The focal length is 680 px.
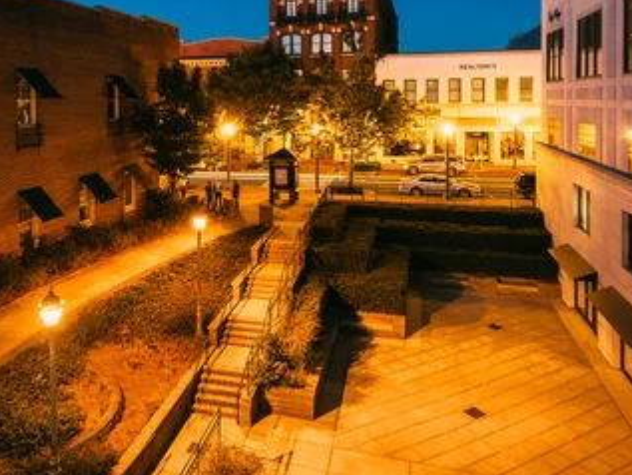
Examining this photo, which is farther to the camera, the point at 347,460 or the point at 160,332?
the point at 160,332

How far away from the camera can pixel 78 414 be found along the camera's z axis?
43.0ft

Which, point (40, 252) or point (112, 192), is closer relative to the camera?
point (40, 252)

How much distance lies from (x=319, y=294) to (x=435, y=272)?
9.62 meters

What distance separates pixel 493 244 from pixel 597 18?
10223 mm

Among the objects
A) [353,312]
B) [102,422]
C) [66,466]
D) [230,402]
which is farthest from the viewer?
[353,312]

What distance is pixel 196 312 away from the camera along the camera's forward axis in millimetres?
18551

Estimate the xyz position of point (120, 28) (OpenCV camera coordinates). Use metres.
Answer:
(-8.02, -8.55, 27.14)

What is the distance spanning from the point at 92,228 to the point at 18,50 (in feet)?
23.0

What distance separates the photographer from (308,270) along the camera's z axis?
77.6ft

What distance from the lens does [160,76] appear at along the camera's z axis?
29.9m

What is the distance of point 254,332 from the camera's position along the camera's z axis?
18451mm

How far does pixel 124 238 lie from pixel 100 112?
5.06 meters

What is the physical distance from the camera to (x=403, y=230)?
2985cm

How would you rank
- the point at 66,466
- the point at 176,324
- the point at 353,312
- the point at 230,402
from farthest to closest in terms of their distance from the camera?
the point at 353,312 > the point at 176,324 > the point at 230,402 > the point at 66,466

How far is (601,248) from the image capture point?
68.9 feet

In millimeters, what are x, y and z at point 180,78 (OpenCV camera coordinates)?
(-6024, -7026, 29636)

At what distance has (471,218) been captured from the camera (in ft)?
104

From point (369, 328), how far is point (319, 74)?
973 inches

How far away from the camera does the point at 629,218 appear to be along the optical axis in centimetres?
1846

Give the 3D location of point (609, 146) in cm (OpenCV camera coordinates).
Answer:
(817, -257, 2014)

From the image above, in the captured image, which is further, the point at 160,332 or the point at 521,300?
the point at 521,300

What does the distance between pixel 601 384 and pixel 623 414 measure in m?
1.80
